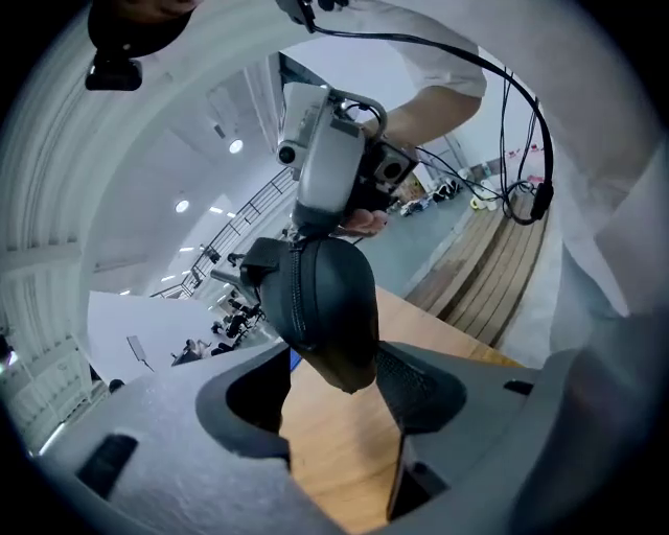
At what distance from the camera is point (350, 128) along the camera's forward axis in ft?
0.255

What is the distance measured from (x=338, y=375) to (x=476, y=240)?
1.510m

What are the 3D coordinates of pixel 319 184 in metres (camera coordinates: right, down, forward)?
(-0.007, -0.039, 0.069)

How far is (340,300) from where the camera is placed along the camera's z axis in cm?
7.4

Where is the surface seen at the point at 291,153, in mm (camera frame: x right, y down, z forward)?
(-41, -107, 128)

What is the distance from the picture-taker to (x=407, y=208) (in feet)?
7.449

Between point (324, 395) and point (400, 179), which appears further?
point (324, 395)

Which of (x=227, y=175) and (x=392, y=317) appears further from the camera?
(x=227, y=175)

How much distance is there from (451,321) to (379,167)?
113.6 cm

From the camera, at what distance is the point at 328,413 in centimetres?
30.5

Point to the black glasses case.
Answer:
(330, 304)

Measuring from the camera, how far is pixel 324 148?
72mm

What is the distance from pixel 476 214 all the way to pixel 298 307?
6.069 feet

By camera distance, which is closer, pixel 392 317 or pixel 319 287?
pixel 319 287

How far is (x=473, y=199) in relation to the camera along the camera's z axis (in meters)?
1.184

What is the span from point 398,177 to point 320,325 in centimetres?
14.8

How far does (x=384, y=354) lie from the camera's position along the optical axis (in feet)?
0.322

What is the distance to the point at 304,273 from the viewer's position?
7.6 cm
